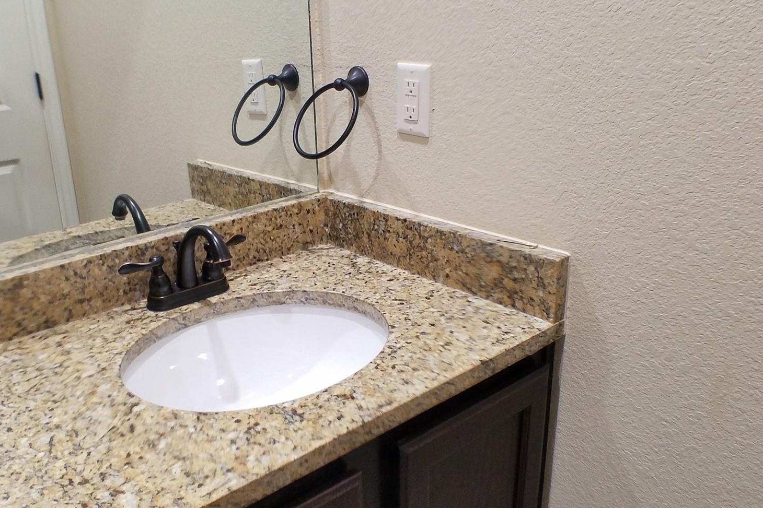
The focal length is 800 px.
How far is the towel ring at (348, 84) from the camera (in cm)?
141.7
